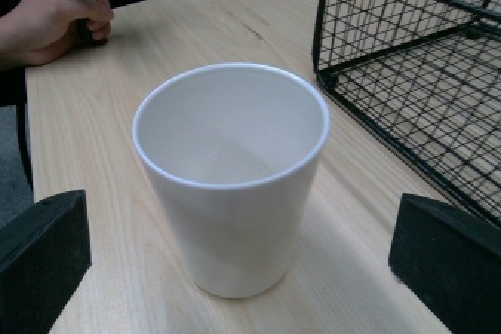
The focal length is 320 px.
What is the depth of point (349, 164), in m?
0.23
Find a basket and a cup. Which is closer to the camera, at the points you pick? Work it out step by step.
Basket: pixel (400, 48), depth ≈ 32.3 cm
Cup: pixel (231, 122), depth ≈ 16.2 cm
Comparison: 16.2 < 32.3
Answer: cup
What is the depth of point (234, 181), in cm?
18.5
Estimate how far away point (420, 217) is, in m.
0.08
